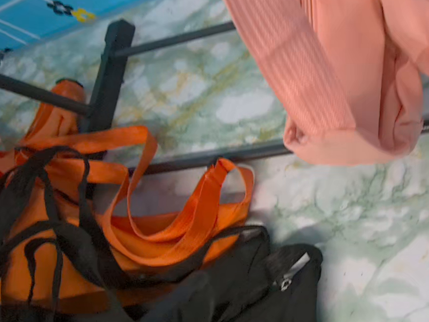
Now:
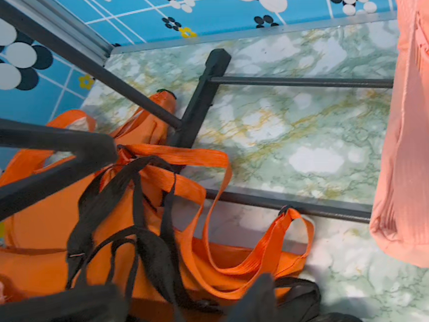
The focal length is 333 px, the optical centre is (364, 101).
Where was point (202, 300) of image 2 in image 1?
[139, 275]
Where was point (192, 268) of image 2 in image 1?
[119, 247]
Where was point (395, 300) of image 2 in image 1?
[346, 217]
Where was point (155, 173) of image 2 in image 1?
[68, 166]
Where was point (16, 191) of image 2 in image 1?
moved
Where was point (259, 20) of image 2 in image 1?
out of view
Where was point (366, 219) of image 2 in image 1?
hidden
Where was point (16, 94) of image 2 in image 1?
out of view
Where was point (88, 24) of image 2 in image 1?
out of view
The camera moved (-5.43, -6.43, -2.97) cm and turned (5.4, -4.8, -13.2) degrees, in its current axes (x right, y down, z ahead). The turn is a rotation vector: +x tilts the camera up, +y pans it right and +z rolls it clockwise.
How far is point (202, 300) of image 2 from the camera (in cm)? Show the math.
Same point in image 1: (139, 275)
Lens distortion: small, but non-square pixels can throw off triangulation
Depth by eye ~ 37.9 cm
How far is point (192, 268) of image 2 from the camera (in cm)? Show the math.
Same point in image 1: (119, 247)
Lens distortion: small, but non-square pixels can throw off triangulation
Depth by eye ~ 36.9 cm
